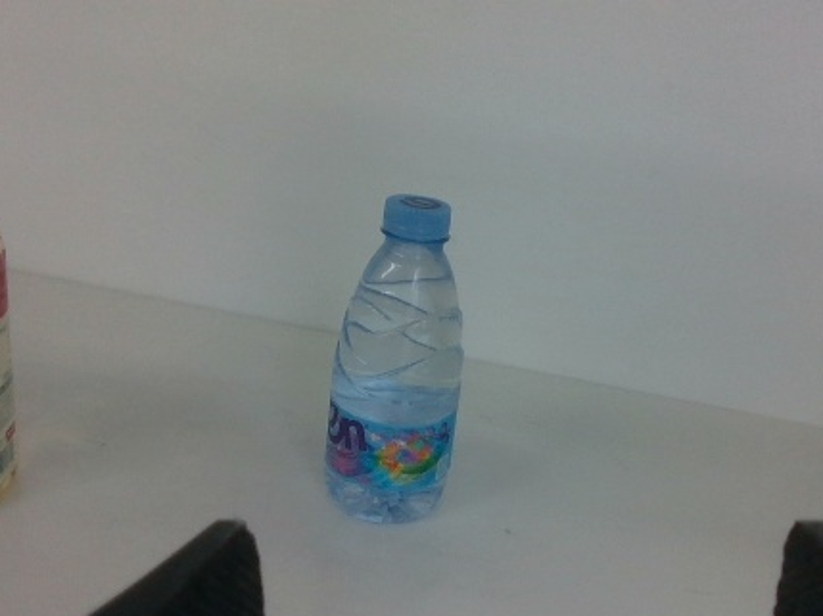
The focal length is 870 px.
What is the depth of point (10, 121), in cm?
65.8
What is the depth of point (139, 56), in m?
0.63
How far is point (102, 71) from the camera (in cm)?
63.5
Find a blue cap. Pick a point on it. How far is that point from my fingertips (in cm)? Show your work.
Where the fingertips would meet: at (527, 577), depth ≈ 11.9 cm
Blue cap: at (417, 213), depth ≈ 40.7 cm
Forward = object depth − fingertip depth = 40.7 − 11.9 = 28.8 cm
Right of the fingertips ≈ -3.6 cm
Down from the fingertips ≈ -9.3 cm
Distance = √(forward² + right² + down²) = √(28.8² + (-3.6)² + (-9.3)²) = 30.5 cm
